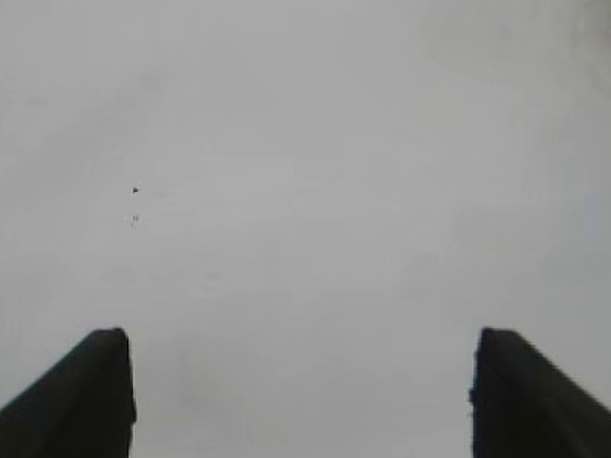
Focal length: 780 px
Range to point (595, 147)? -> 428 mm.
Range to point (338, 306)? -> 388 mm.
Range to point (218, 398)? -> 367 mm.
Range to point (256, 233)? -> 415 mm.
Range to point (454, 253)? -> 399 mm.
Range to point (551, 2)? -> 493 mm.
